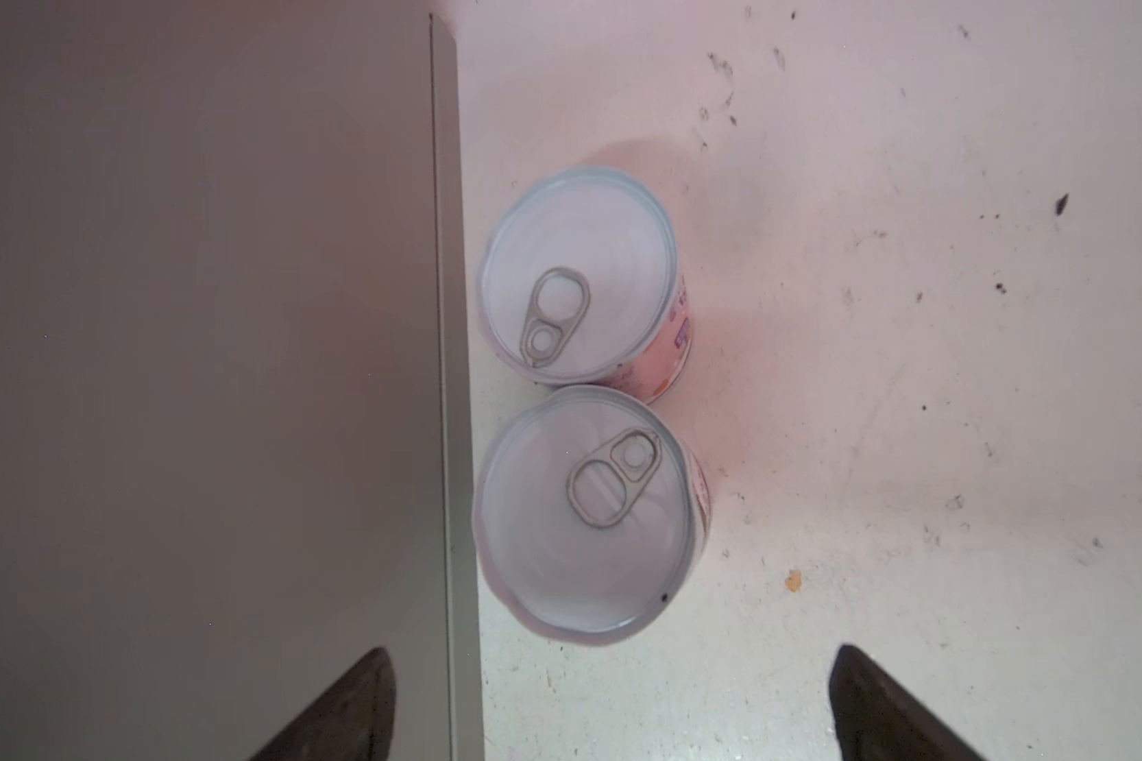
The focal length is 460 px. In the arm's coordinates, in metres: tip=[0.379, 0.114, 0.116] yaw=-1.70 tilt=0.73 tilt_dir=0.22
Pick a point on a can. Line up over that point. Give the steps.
Can: pixel (592, 506)
Going straight down, the gripper lands at: (644, 624)
Gap right in the picture ≈ -0.015 m
Gap up in the picture ≈ 0.032 m
Picture right, in the arm's axes = (cos(yaw), sin(yaw)) = (cos(-1.70), sin(-1.70)) = (-0.129, -0.992)
Picture up, in the arm's axes = (-sin(yaw), cos(yaw)) = (0.992, -0.129)
Move = gap right · picture right + gap up · picture up = -0.015 · (-0.129, -0.992) + 0.032 · (0.992, -0.129) = (0.034, 0.011) m
Goal = tip + move = (0.379, 0.114) + (0.034, 0.011) = (0.413, 0.125) m
Length of the move = √(0.034² + 0.011²) = 0.036 m
Lined up already (within 0.02 m)? 0.036 ≥ 0.02, so no
